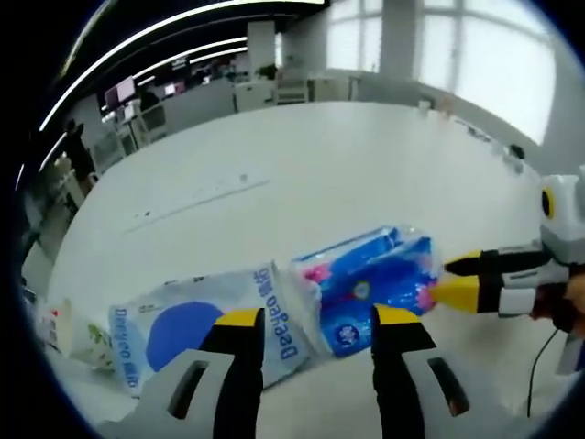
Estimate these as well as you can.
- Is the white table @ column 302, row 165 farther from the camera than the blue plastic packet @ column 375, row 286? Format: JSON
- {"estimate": true}
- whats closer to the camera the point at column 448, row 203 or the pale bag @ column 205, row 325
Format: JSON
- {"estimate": "pale bag @ column 205, row 325"}
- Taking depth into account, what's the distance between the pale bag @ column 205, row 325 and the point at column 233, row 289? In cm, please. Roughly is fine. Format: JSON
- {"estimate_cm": 5}
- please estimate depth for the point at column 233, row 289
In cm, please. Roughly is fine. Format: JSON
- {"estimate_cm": 17}
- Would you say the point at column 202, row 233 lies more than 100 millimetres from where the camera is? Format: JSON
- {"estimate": true}
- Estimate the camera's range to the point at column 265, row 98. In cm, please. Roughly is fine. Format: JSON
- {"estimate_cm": 249}
